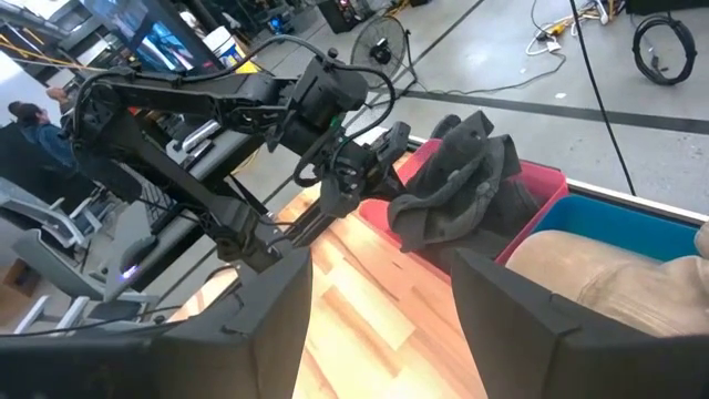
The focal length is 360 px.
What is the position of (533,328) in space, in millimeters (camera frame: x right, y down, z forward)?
(34, 24, 67)

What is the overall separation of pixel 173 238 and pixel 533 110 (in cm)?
183.7

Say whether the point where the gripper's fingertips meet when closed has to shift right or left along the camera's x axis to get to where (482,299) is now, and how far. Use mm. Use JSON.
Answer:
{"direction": "right", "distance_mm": 21}

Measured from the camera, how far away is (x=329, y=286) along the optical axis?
1.997ft

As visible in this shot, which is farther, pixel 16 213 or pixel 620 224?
pixel 16 213

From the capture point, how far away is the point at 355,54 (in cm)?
278.1

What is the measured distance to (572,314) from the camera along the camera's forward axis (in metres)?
0.066

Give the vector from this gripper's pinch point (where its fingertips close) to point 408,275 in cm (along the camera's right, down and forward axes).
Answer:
(7.4, 9.1, 42.6)

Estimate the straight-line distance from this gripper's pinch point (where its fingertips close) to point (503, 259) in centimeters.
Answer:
32.9

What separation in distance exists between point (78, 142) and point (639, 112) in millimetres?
1958

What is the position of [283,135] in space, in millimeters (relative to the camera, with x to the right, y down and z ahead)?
(-86, -83, 451)

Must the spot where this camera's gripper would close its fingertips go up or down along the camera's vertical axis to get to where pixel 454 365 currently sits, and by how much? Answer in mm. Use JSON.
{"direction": "down", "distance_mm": 170}

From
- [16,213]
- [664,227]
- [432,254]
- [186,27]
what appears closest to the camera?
[664,227]

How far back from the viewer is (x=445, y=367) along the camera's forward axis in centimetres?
41.6

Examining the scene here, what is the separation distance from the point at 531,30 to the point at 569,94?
89.6 centimetres

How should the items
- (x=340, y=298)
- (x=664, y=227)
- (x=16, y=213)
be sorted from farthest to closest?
1. (x=16, y=213)
2. (x=340, y=298)
3. (x=664, y=227)

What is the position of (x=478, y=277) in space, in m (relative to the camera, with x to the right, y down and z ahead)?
(0.031, 0.019, 0.088)

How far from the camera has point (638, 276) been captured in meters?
0.306

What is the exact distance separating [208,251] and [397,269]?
2486 millimetres

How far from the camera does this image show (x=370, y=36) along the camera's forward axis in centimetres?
282.4

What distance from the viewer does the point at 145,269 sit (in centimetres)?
93.1

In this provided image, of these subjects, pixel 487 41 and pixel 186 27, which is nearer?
pixel 186 27

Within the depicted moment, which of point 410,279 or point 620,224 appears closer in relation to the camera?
point 620,224

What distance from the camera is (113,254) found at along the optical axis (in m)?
1.073

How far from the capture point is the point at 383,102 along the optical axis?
2.924 metres

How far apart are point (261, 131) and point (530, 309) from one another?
1.403 feet

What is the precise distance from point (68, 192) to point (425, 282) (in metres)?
4.341
